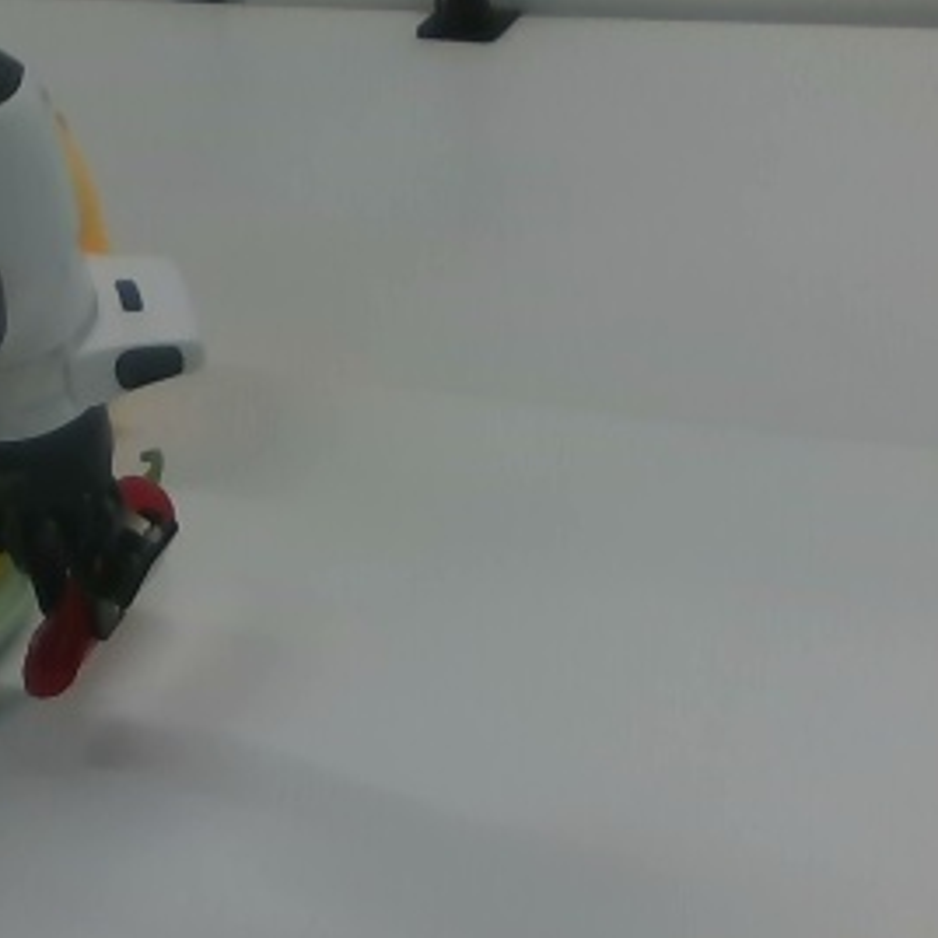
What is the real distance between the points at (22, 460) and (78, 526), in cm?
6.9
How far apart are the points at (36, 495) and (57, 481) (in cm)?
1.2
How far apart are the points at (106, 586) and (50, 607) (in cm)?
6.0
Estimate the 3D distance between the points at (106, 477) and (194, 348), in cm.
9.2
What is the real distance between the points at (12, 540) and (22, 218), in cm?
24.0
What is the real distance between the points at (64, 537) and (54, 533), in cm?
0.5
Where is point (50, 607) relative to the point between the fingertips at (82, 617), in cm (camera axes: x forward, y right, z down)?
-0.3, -1.6, -0.6
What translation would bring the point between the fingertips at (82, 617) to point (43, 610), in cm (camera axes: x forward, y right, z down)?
-0.4, -2.0, -0.4
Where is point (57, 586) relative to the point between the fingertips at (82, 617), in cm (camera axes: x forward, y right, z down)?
-0.4, -1.3, -1.7
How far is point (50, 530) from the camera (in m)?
1.04
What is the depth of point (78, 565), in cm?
105.2
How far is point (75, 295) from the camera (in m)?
0.93
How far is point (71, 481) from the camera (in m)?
1.00
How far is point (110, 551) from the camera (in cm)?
107.5
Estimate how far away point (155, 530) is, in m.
1.03
